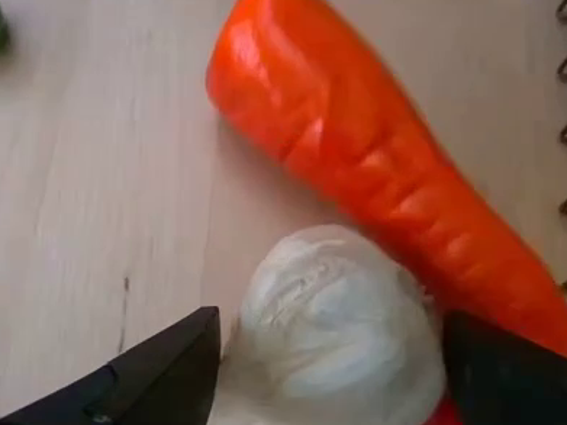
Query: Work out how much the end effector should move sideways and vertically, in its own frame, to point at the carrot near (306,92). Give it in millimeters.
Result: In the gripper frame, pointing the fingers straight at the carrot near (306,92) calls for a shift of 7mm to the left and 52mm up.
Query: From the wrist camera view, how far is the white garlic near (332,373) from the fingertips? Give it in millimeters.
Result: Measured from the fingertips, the white garlic near (332,373) is 22mm away.
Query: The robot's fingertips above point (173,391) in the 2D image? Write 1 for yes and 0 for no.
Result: 1.
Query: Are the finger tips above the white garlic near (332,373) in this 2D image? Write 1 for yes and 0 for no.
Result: 1.
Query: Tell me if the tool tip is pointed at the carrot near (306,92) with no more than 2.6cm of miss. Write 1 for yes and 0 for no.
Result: 0
